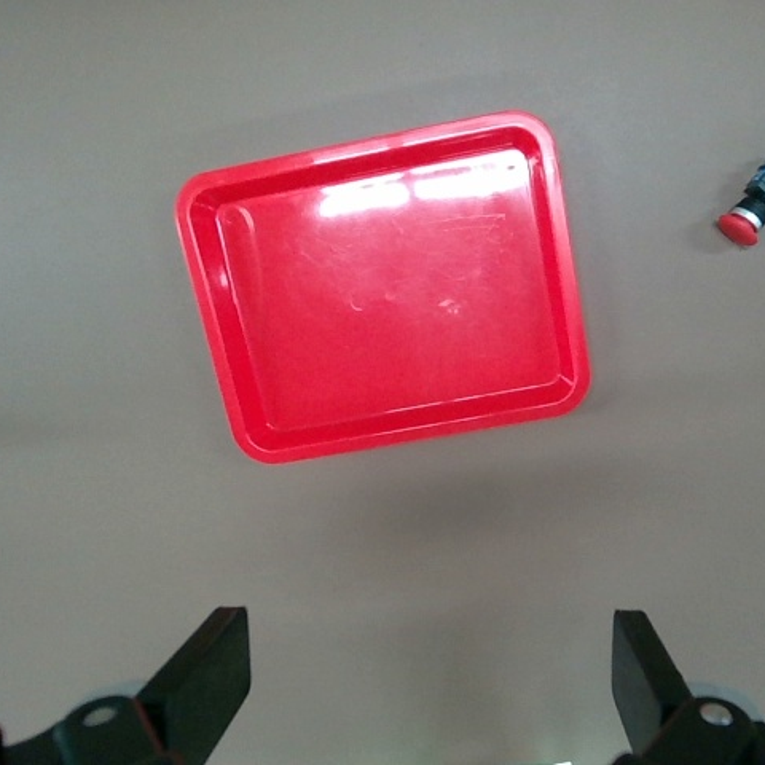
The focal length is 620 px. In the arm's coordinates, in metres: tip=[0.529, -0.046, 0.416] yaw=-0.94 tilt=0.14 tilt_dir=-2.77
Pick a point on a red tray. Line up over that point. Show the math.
Red tray: pixel (388, 282)
Where the gripper would land: (477, 354)
Gap right in the picture ≈ -0.081 m
Gap up in the picture ≈ 0.068 m
Picture right, in the arm's axes = (cos(yaw), sin(yaw)) = (cos(-0.94), sin(-0.94)) = (0.590, -0.808)
Picture up, in the arm's axes = (-sin(yaw), cos(yaw)) = (0.808, 0.590)
Move = gap right * picture right + gap up * picture up = -0.081 * (0.590, -0.808) + 0.068 * (0.808, 0.590) = (0.007, 0.106) m
Target = tip + move = (0.529, -0.046) + (0.007, 0.106) = (0.536, 0.060) m
Distance to move = sqrt(0.007^2 + 0.106^2) = 0.106 m
Lined up to begin with (within 0.02 m)? 0.106 >= 0.02, so no
